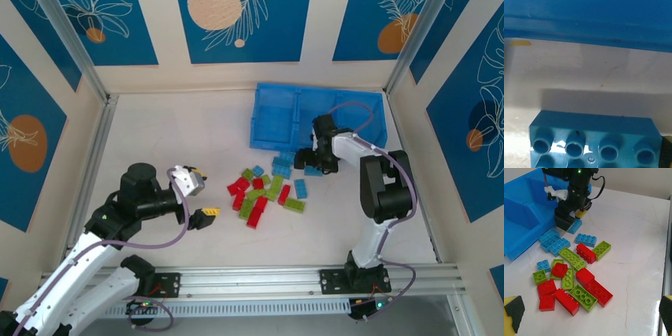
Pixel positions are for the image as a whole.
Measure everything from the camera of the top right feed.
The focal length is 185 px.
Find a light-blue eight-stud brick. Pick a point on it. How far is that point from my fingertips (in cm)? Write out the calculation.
Where the fingertips would meet: pixel (574, 143), depth ≈ 9.4 cm
Light-blue eight-stud brick: pixel (594, 150), depth ≈ 9.1 cm
Ahead = object depth - fingertip depth = 9.1 - 9.4 = -0.3 cm
Right of the fingertips ≈ 1.0 cm
Down from the fingertips ≈ 0.3 cm
Distance = √(ahead² + right² + down²) = √((-0.3)² + 1.0² + 0.3²) = 1.1 cm
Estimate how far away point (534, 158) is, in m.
0.096
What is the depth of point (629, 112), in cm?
10.1
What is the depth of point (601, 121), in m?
0.097
